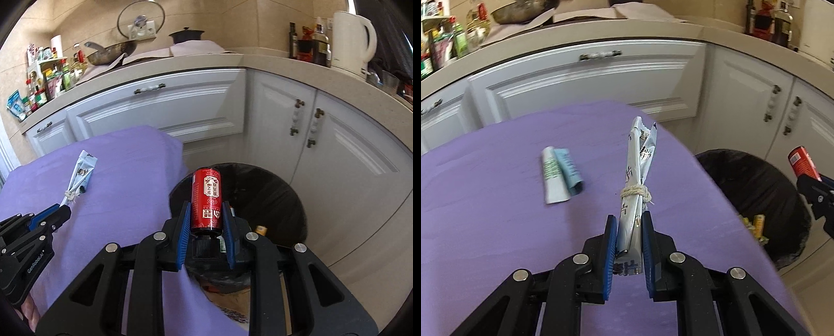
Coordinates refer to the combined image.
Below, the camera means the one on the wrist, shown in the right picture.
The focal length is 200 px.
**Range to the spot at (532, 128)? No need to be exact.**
32 centimeters

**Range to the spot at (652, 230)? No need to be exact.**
10 centimeters

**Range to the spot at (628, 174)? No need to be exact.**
14 centimeters

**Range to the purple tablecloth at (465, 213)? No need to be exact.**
18 centimeters

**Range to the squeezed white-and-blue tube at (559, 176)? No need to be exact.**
22 centimeters

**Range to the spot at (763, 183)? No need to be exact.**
36 centimeters

